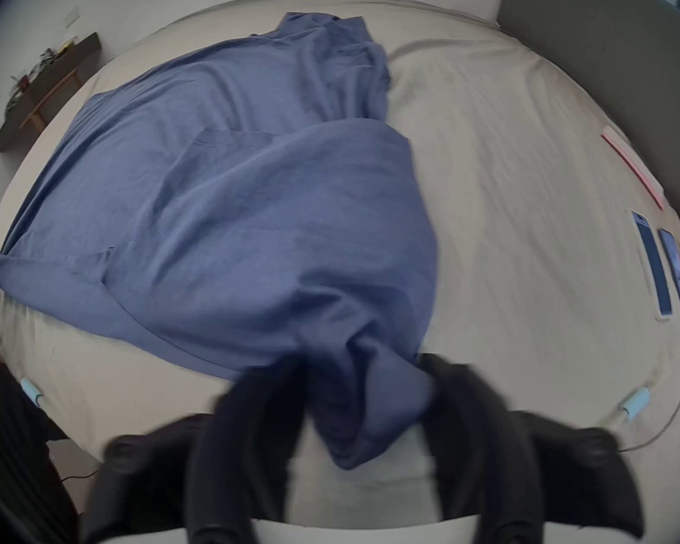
depth offset the point at (394, 72) relative to the point at (451, 228): 0.081 m.
depth at the point at (386, 68): 0.202 m.
depth at the point at (290, 224): 0.193 m.
extra depth of the point at (222, 58) over the point at (383, 169): 0.063 m.
